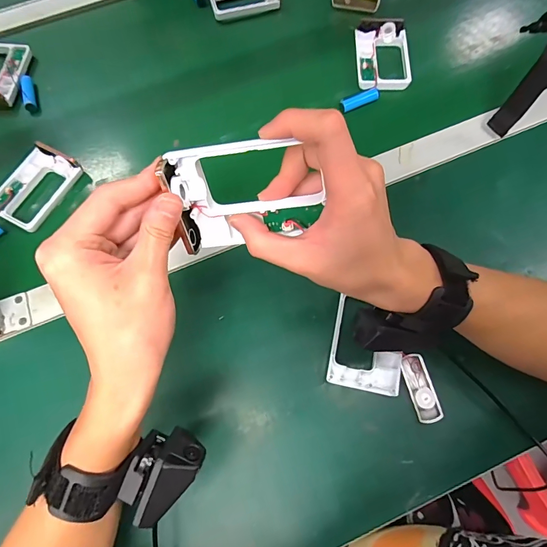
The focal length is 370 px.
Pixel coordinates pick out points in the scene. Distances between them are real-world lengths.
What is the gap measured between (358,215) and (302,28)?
463mm

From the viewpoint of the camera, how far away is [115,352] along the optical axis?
199 mm

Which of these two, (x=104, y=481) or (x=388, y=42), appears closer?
(x=104, y=481)

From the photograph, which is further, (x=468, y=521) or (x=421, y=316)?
(x=468, y=521)

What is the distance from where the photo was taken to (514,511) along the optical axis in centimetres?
96.7

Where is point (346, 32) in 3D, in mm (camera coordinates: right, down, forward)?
(102, -336, 520)

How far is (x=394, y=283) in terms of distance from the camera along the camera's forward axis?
0.242m

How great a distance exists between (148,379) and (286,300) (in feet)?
0.639

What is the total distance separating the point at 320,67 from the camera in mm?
499

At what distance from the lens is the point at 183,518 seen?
1.087ft

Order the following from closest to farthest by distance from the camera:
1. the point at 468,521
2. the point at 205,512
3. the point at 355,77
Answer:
the point at 205,512, the point at 468,521, the point at 355,77

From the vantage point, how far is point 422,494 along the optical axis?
0.329m

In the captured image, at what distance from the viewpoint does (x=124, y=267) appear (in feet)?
0.670

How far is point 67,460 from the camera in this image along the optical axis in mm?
217

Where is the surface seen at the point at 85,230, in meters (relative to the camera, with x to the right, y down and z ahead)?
(-0.098, -0.023, 0.194)

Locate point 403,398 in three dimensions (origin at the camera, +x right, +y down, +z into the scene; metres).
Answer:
(0.123, 0.117, 0.350)

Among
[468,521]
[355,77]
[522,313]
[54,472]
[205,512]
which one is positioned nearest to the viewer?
[54,472]

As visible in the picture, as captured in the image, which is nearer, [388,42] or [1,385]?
[1,385]

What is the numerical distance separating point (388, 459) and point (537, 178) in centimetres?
34.5

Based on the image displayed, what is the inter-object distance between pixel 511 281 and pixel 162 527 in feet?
1.146

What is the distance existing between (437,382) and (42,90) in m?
0.604

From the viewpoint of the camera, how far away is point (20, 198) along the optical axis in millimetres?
441

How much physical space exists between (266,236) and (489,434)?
0.290 meters
